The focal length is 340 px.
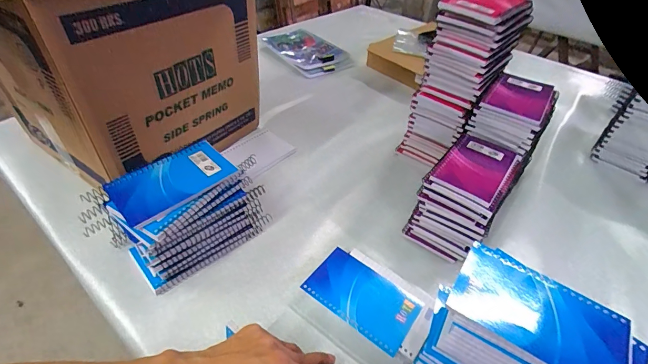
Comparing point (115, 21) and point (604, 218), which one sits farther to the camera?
point (604, 218)

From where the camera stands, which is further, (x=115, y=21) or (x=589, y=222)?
(x=589, y=222)

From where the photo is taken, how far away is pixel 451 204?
45.6cm

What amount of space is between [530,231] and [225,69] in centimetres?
55.3

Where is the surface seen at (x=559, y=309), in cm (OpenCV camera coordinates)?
(19.4, 10.5, 28.1)

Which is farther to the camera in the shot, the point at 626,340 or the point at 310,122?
the point at 310,122

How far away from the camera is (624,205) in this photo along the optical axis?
2.007ft

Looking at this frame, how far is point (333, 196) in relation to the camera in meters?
0.577

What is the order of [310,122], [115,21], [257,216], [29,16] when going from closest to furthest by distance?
[29,16] < [115,21] < [257,216] < [310,122]

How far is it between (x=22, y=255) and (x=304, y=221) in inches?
62.32

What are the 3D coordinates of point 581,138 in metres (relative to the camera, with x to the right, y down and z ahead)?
(0.589, -0.100, 0.779)

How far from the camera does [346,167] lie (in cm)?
62.4

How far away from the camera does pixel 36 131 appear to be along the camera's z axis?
0.557 metres

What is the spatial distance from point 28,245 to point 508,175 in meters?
1.870

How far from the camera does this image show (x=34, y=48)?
36.3cm

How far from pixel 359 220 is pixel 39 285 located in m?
1.548

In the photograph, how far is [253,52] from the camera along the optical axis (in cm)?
59.9

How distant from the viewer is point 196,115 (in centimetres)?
54.0

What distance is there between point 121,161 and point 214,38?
0.223m

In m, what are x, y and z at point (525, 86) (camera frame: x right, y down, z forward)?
(0.322, -0.153, 0.546)

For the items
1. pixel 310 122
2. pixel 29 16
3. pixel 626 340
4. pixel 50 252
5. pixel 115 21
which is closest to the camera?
pixel 626 340

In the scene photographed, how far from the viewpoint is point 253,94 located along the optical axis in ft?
2.085

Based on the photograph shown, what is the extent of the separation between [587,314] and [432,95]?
37.9 centimetres
